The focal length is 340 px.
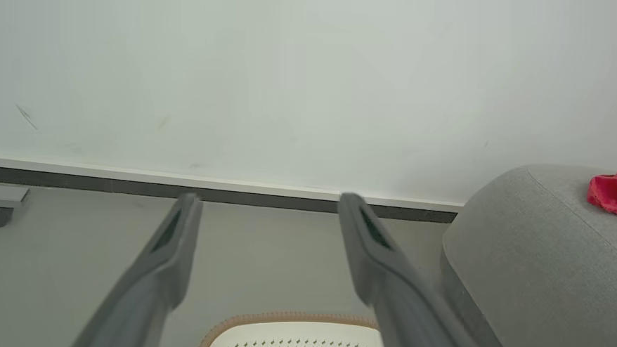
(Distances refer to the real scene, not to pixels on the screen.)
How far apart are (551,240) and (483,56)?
397 mm

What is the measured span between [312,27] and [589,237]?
0.540m

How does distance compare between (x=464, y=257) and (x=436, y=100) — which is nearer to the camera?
(x=464, y=257)

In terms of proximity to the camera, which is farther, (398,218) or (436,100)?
(398,218)

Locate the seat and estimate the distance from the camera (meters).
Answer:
(550, 289), 0.524 meters

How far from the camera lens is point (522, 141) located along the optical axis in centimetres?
90.6

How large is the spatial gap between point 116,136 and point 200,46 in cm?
26.7

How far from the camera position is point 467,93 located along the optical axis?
0.794 metres

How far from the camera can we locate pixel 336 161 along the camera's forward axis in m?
0.830

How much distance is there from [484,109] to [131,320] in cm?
89.4

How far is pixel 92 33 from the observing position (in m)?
0.561

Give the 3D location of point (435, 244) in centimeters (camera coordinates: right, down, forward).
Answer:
(32.4, 18.2, 93.1)

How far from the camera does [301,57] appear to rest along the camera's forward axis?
2.201ft

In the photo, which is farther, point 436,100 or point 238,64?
point 436,100

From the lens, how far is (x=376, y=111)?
0.775 metres

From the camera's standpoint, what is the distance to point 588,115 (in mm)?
896

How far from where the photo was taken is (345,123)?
0.778 m

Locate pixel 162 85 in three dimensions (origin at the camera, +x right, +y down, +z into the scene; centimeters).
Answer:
(-28.4, -17.4, 64.2)
